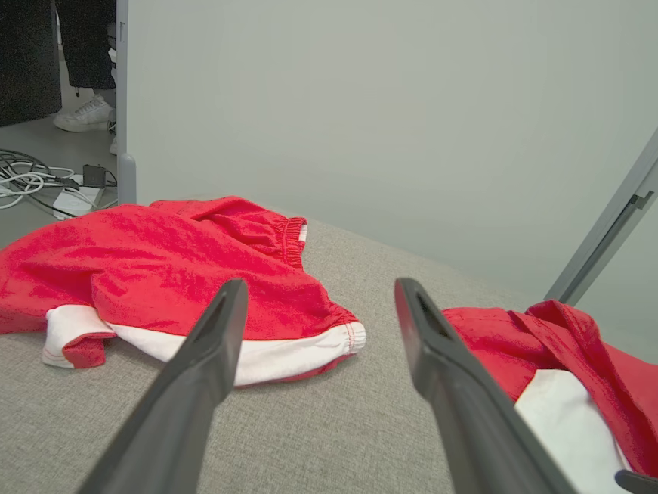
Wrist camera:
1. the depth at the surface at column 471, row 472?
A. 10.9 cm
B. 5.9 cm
B.
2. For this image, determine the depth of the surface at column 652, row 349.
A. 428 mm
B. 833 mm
A.
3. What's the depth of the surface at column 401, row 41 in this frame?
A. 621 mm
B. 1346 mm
A.
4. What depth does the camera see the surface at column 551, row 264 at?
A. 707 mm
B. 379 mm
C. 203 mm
A.
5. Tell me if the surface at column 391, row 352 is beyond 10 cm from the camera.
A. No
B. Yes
B.
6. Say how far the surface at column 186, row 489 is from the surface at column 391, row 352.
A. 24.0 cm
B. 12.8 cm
A.
